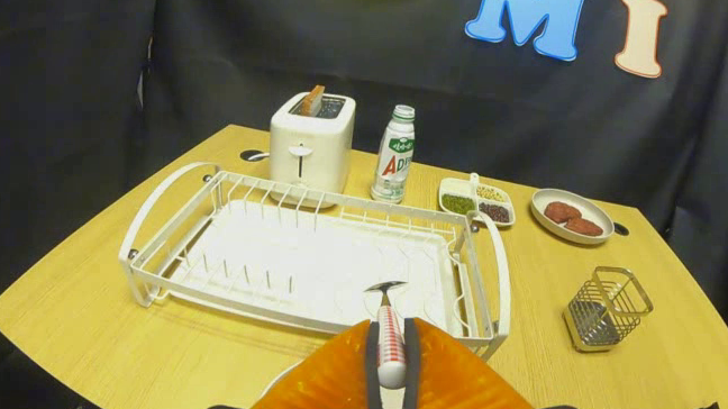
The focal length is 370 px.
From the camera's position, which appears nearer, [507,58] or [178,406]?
[178,406]

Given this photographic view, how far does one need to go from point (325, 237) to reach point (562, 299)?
38.8 cm

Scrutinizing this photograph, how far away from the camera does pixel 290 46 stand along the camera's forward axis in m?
0.876

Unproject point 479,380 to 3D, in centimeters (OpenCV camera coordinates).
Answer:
(3.3, 6.2, 9.5)

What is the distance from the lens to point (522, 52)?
85.2 cm

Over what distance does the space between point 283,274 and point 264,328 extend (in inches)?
4.05

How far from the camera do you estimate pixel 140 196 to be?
1.960 ft

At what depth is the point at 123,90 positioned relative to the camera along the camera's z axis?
816 millimetres

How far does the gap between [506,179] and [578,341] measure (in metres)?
0.716

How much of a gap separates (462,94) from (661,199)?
2.709ft

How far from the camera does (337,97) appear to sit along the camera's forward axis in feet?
2.411

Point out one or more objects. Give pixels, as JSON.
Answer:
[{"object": "spoon", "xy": [390, 339]}]

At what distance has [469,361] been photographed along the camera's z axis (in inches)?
4.26

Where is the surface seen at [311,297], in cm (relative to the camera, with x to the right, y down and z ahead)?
(-6.8, 13.6, 45.4)

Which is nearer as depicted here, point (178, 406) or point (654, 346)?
point (178, 406)

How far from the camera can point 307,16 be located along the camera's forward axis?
833mm

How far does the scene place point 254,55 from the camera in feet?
2.916
